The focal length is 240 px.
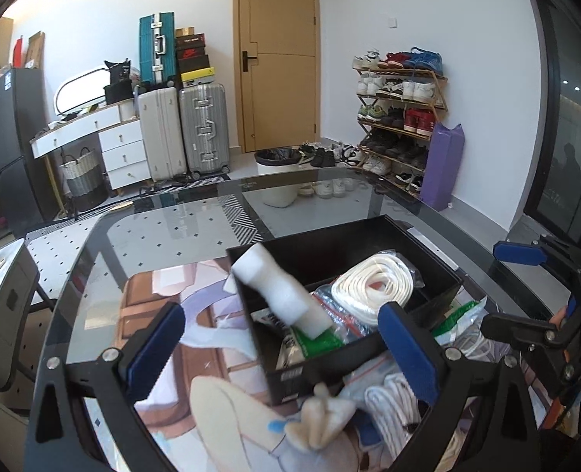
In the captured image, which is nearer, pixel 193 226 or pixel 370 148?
pixel 193 226

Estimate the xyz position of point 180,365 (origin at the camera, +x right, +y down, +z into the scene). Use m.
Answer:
(-0.098, 0.116, 0.174)

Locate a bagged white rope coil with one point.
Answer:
(373, 284)

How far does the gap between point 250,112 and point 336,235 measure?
2256 millimetres

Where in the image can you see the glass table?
[160,241]

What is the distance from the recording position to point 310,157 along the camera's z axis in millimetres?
1958

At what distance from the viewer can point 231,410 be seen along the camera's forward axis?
146 millimetres

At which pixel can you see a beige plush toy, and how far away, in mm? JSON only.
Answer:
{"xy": [319, 416], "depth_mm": 118}

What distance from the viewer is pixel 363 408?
13.0 cm

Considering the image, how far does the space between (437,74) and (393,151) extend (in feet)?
2.141

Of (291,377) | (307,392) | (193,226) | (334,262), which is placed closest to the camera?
(291,377)

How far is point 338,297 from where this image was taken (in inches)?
8.09

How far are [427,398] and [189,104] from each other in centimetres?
183.8

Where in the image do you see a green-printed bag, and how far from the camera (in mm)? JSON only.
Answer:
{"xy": [319, 338], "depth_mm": 188}

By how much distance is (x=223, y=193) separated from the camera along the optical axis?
0.489m

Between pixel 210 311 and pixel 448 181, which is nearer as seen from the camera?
pixel 210 311

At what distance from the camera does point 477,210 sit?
3.939ft

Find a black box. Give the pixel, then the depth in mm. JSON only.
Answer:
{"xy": [315, 369], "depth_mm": 128}

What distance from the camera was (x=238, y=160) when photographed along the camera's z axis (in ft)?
6.821

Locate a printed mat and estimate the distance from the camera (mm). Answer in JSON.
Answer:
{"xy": [143, 302], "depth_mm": 230}

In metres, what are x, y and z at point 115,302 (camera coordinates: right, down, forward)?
(-0.212, 0.082, 0.225)

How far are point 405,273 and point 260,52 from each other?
2.407 metres

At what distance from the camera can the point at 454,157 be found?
1143mm
